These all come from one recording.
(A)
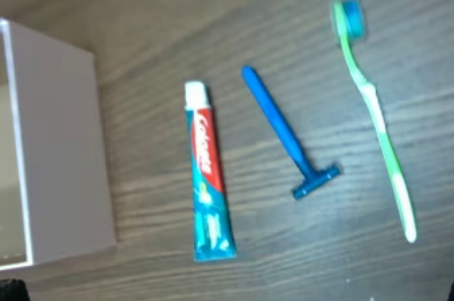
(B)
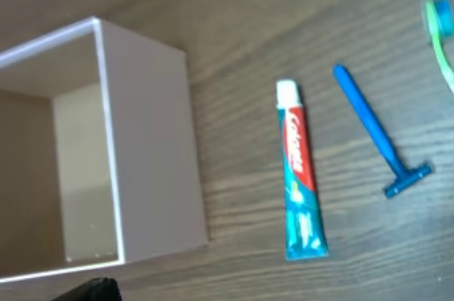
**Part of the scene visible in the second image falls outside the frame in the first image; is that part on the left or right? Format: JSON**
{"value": "left"}

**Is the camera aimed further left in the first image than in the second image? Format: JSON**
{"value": "no"}

